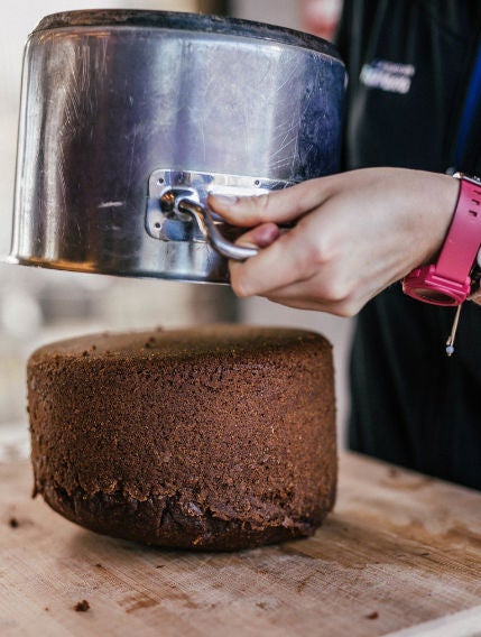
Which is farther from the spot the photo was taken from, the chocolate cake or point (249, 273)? My answer is the chocolate cake.
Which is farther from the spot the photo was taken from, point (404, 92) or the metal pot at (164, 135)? My answer is point (404, 92).
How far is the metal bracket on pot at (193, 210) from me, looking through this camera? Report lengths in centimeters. Roughly 71.5 cm.
